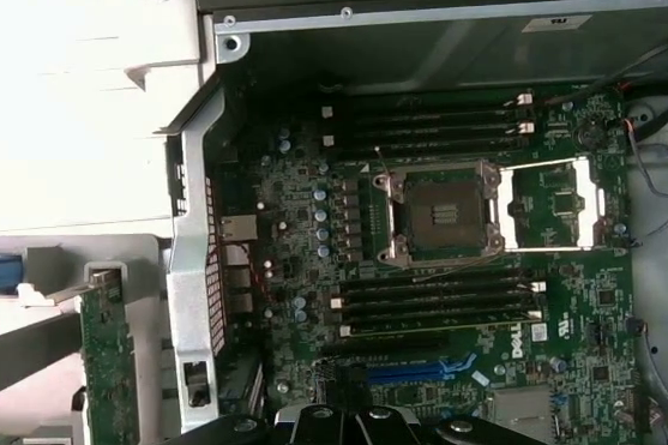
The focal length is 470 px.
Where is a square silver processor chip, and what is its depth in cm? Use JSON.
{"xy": [522, 409], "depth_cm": 35.1}
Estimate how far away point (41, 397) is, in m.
0.37
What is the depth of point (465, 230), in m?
0.35
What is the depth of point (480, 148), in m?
0.35
